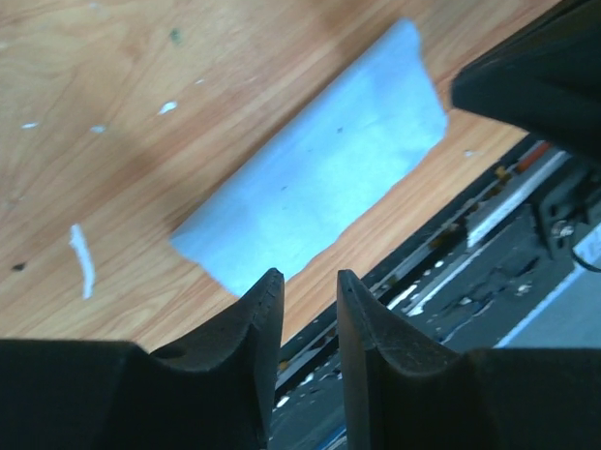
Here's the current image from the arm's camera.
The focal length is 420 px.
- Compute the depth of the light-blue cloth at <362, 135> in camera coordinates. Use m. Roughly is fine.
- 0.20 metres
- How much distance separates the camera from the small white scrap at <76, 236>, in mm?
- 164 millimetres
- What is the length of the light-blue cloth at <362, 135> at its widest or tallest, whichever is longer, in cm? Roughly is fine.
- 14 centimetres
